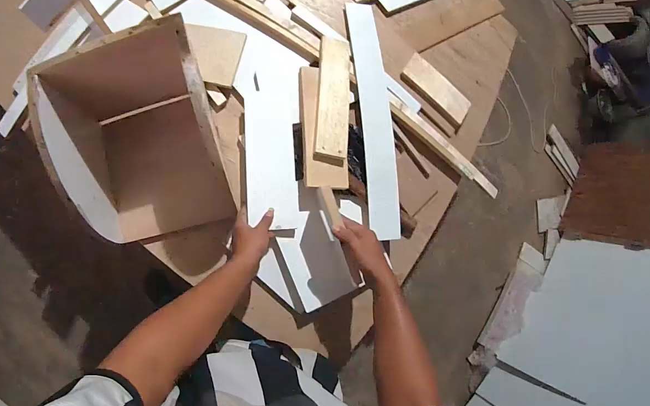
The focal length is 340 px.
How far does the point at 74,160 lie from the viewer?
0.468 m

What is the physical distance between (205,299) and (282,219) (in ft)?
0.953

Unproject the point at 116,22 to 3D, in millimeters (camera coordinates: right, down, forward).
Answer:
(-459, -413, 581)

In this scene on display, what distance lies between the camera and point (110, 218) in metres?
0.598

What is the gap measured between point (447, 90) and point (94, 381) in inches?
35.89

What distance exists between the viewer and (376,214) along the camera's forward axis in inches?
28.57

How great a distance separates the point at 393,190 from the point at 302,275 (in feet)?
0.875

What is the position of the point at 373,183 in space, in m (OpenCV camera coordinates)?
(0.107, -0.041, 0.734)

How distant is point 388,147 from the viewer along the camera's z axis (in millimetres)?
742

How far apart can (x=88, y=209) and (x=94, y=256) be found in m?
1.021

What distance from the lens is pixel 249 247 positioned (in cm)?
57.8

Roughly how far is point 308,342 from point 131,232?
46.9 centimetres

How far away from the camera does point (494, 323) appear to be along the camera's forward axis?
5.105 feet

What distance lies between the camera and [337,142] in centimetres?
69.5

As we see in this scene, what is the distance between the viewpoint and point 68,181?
0.440 m

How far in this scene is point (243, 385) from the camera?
0.385 metres

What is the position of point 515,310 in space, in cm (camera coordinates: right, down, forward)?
(103.9, 57.4, 153.5)
